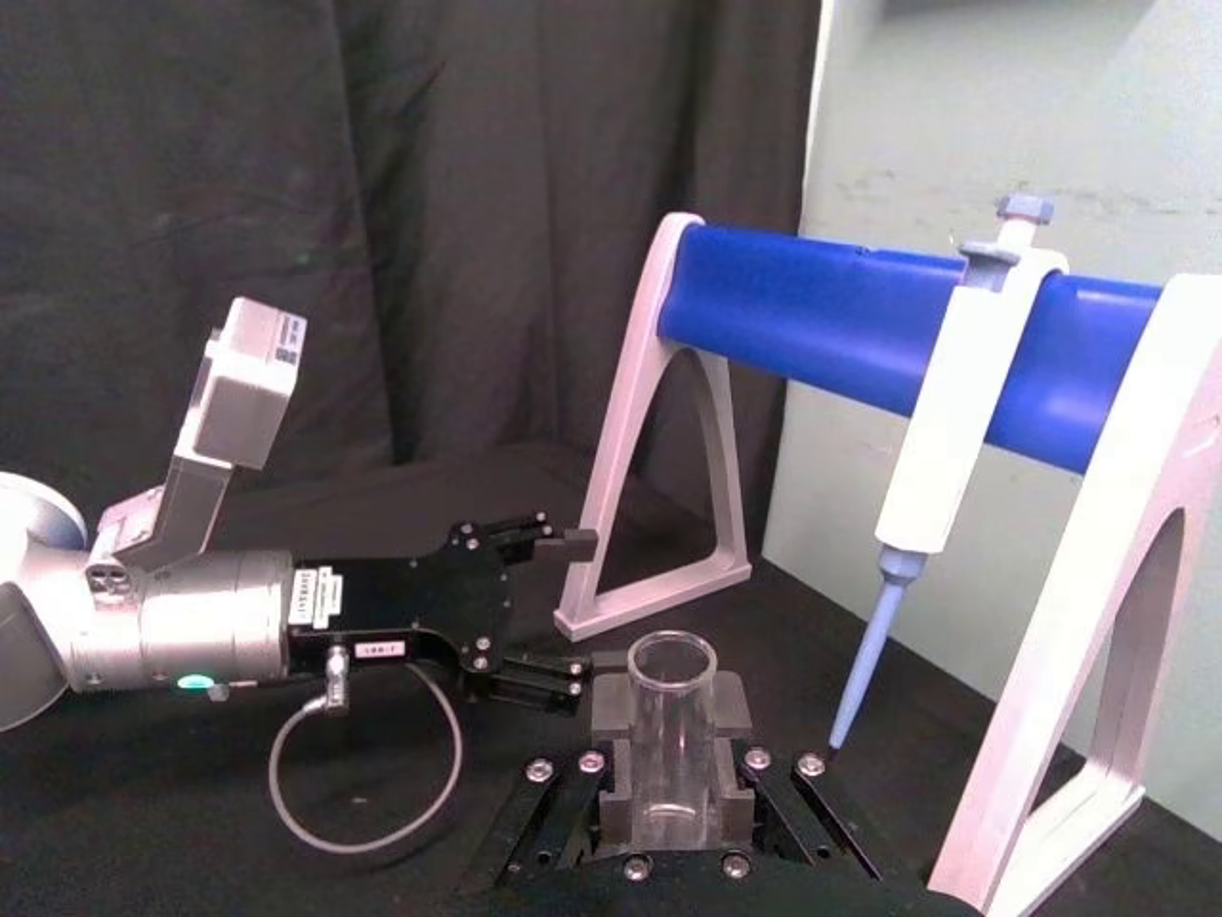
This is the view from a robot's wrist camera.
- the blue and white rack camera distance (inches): 10.5
